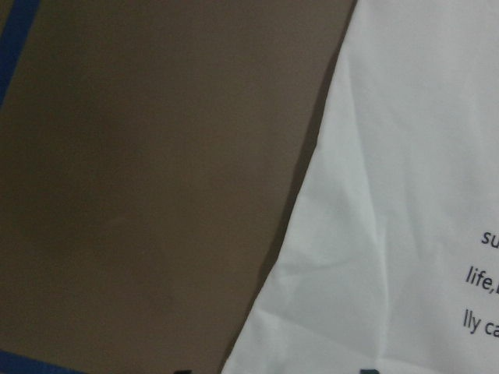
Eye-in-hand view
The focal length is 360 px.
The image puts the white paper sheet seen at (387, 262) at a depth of 7.4 inches.
